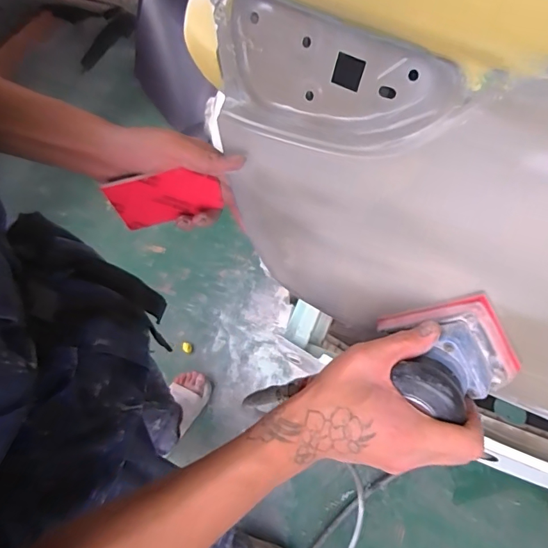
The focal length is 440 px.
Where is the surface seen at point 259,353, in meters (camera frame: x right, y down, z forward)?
(-0.039, 0.249, 1.377)

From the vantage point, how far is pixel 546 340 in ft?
1.082

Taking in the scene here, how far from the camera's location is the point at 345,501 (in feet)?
3.751

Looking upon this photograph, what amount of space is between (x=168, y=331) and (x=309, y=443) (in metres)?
1.174

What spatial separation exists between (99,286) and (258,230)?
19.3 centimetres

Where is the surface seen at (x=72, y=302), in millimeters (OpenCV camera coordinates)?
(-202, 30, 457)

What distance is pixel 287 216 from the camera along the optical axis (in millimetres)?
403

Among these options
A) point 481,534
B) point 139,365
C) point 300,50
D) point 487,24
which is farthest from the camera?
point 481,534

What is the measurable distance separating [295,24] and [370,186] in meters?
0.154

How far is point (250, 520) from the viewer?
117.4 centimetres

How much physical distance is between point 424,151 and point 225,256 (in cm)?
125.4

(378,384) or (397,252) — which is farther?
(397,252)

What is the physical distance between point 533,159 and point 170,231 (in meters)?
1.404

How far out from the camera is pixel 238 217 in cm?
44.1

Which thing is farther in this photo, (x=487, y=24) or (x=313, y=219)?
(x=313, y=219)

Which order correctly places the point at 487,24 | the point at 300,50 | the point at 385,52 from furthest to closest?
the point at 300,50 → the point at 385,52 → the point at 487,24

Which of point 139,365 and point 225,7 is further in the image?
point 139,365

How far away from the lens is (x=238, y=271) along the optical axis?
4.985 feet

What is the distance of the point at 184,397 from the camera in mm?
1268

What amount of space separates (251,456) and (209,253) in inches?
50.34

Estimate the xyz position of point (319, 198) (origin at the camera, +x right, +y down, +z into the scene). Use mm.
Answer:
(41, -65, 381)

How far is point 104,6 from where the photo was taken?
1822mm

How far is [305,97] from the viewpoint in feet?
1.319
